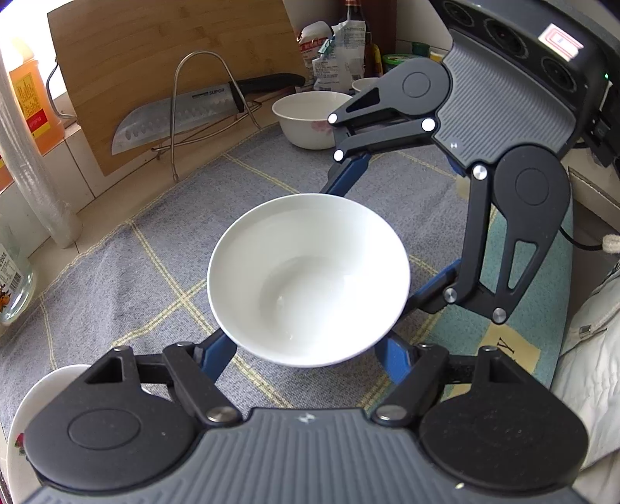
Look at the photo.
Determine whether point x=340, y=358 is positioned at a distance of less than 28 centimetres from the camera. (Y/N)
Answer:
Y.
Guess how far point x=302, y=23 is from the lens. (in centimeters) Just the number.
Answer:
43.2
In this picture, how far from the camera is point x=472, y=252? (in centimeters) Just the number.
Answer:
12.2
